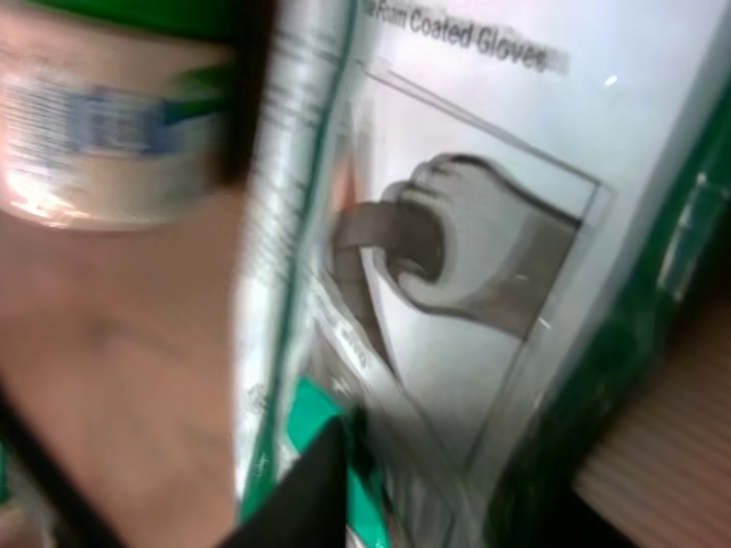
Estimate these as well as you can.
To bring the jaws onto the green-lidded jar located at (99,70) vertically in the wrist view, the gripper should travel 6.6 centimetres up.
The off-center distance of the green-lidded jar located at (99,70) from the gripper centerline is 8.3 centimetres left.
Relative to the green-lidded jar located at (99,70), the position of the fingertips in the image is lower.
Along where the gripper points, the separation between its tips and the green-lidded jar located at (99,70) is 7.0 centimetres.
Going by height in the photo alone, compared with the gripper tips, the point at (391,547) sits lower.
